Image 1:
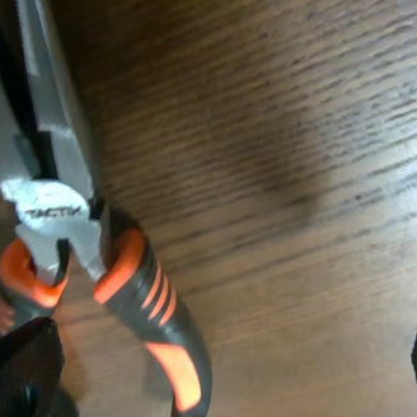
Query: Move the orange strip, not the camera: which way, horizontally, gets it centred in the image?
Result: Right.
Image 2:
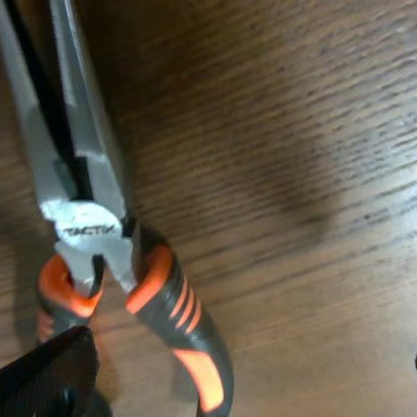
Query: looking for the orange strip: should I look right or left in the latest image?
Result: Left.
